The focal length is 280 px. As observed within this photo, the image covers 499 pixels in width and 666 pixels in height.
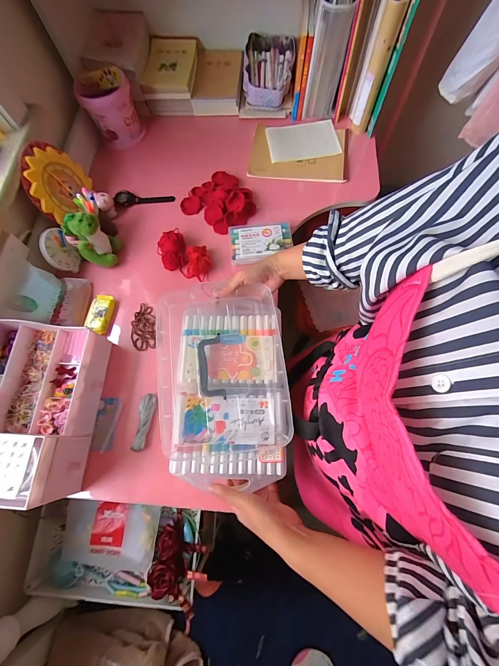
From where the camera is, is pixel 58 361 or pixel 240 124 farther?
pixel 240 124

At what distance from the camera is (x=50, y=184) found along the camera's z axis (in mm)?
634

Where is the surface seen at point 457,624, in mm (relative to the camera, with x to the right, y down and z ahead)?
(180, 251, 245)

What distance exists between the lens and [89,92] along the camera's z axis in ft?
2.54

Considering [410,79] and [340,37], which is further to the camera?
[410,79]

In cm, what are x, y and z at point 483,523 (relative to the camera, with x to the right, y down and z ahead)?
(13.7, 11.2, 16.6)

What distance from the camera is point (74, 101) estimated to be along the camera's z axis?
751mm

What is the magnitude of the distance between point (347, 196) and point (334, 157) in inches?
10.89

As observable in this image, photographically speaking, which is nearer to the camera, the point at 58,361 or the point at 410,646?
the point at 410,646

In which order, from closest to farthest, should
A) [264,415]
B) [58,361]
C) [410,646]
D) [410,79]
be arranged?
[410,646] < [264,415] < [58,361] < [410,79]

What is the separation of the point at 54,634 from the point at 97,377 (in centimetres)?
58.7

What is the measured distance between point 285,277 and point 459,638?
463 mm

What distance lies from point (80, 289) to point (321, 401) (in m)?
0.57

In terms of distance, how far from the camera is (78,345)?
1.755 ft

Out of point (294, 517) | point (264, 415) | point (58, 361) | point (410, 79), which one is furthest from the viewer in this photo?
point (410, 79)

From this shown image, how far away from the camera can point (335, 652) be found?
0.62m

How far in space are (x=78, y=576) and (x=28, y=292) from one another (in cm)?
60.4

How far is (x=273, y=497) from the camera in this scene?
0.47 m

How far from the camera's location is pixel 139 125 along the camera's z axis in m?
0.80

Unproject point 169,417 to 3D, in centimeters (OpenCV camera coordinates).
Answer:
(-12.9, 13.6, 45.9)

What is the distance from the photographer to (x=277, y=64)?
31.52 inches

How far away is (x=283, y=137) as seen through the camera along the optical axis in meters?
0.82

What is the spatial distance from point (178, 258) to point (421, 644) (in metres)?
0.67
